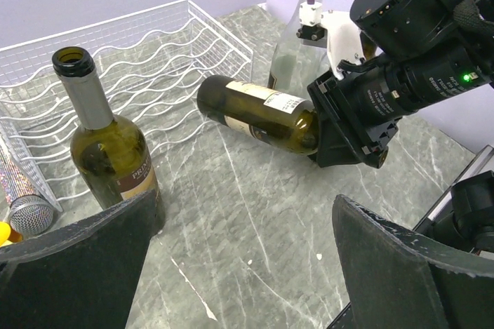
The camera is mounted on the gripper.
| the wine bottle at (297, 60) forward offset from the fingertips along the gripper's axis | 0.373 m |
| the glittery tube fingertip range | 0.434 m |
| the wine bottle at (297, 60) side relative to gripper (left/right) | right |
